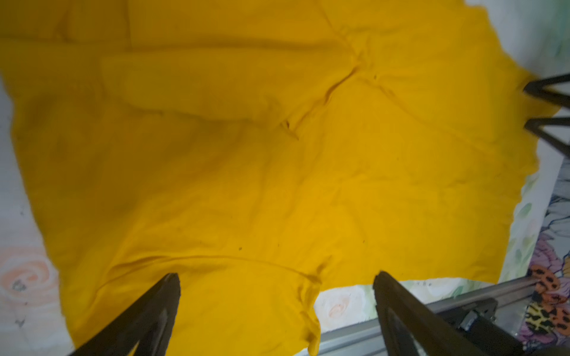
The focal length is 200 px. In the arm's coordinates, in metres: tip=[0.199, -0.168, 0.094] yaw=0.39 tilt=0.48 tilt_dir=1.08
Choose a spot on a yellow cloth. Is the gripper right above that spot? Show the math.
Yellow cloth: at (276, 149)
Spot straight below the gripper: (240, 220)
Offset right in the picture: about 0.031 m
Offset up in the picture: about 0.055 m
Picture right, in the arm's axes = (cos(yaw), sin(yaw)) = (cos(0.39), sin(0.39)) = (0.925, 0.380)
Picture up, in the arm's axes = (-sin(yaw), cos(yaw)) = (-0.380, 0.925)
Move = offset right * picture right + offset up * picture up = 0.031 * (0.925, 0.380) + 0.055 * (-0.380, 0.925) = (0.008, 0.063) m
New position = tip + move = (0.199, -0.168) + (0.008, 0.063) = (0.207, -0.105) m
Length of the move = sqrt(0.008^2 + 0.063^2) = 0.064 m
Lined up (within 0.02 m)? 0.064 >= 0.02, so no
